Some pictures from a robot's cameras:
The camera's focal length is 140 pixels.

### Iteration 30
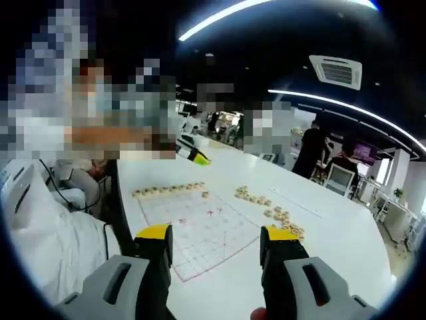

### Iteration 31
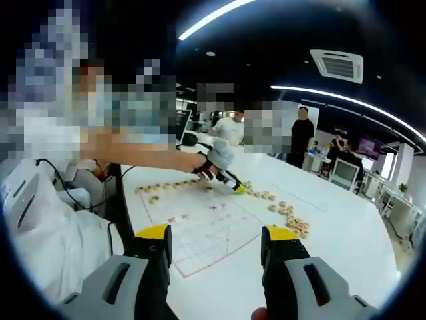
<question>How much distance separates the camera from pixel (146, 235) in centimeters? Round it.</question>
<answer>8 cm</answer>
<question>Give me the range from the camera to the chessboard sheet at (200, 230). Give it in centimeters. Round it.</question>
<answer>28 cm</answer>
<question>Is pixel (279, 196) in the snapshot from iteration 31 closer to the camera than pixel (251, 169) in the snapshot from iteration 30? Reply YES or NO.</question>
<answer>YES</answer>
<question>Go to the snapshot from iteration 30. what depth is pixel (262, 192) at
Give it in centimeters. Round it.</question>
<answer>57 cm</answer>
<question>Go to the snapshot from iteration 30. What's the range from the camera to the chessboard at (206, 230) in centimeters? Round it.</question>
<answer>30 cm</answer>
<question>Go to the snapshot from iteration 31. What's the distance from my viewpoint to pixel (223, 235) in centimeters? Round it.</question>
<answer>28 cm</answer>
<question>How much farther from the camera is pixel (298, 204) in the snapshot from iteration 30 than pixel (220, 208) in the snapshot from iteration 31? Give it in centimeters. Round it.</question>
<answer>14 cm</answer>
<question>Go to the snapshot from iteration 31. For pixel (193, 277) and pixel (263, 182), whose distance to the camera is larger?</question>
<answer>Pixel (263, 182)</answer>
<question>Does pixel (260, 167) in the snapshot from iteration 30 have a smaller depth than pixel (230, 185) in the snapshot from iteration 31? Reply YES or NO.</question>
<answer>NO</answer>
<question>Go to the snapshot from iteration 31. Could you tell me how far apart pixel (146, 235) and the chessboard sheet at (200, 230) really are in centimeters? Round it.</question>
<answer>22 cm</answer>
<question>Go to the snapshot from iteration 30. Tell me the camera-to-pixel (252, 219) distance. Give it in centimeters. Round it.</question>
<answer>38 cm</answer>
